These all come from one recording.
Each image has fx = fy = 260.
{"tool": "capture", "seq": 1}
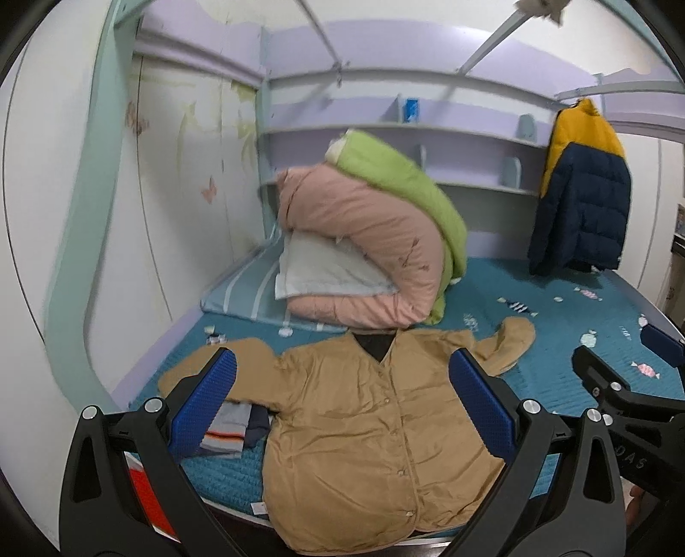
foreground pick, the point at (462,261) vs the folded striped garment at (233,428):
the folded striped garment at (233,428)
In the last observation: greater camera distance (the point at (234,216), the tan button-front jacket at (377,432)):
the point at (234,216)
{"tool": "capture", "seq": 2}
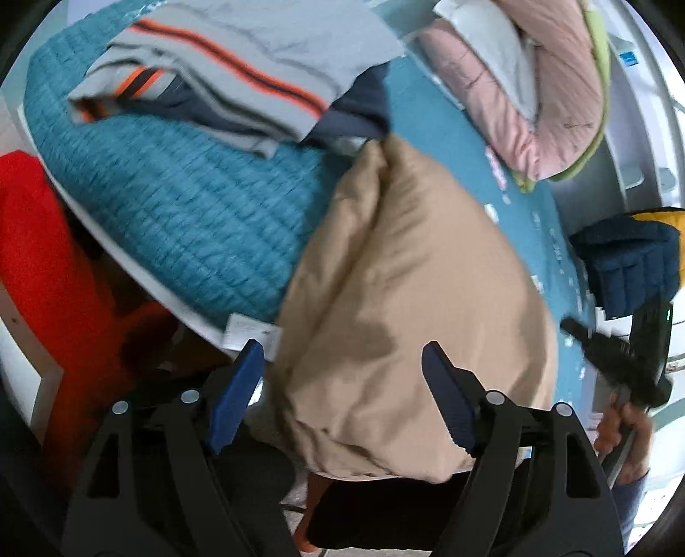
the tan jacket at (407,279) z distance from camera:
0.161 metres
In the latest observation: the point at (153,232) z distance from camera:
0.119 metres
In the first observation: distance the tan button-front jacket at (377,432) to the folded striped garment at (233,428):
0.284 metres
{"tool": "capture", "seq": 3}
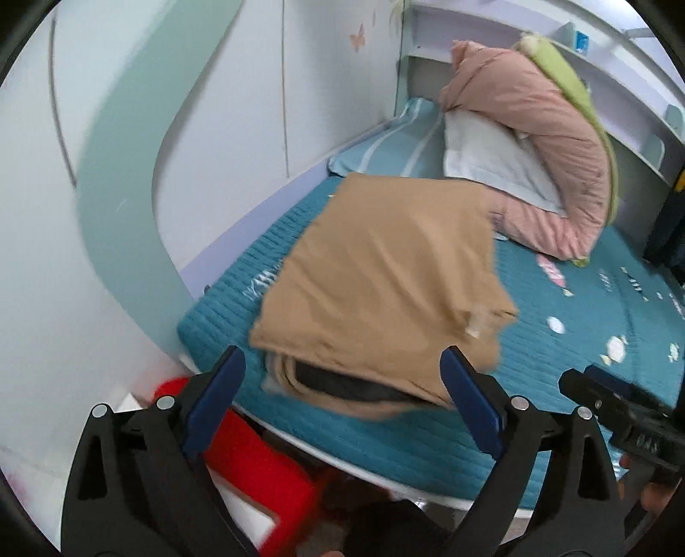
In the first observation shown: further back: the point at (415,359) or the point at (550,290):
the point at (550,290)
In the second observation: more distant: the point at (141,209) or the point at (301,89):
the point at (301,89)
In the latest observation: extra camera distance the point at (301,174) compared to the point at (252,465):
0.288 metres
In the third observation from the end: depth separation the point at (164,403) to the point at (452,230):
0.750 metres
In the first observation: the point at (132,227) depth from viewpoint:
0.514 metres
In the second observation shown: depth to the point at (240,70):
0.116 metres
